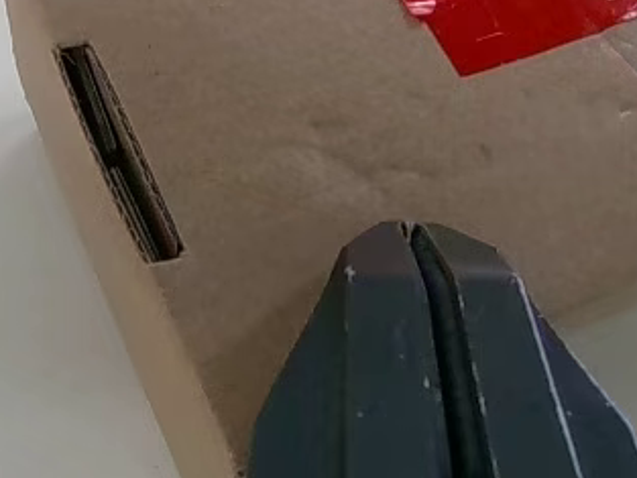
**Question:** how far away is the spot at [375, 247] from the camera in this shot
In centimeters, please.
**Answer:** 9.2 cm

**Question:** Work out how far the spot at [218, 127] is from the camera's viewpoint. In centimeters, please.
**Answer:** 10.3 cm

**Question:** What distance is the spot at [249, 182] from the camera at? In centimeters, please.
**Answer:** 10.1 cm

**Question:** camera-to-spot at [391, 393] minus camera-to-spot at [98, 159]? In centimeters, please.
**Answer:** -3.7 cm

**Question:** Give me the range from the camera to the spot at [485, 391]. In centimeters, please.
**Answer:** 6.4 cm

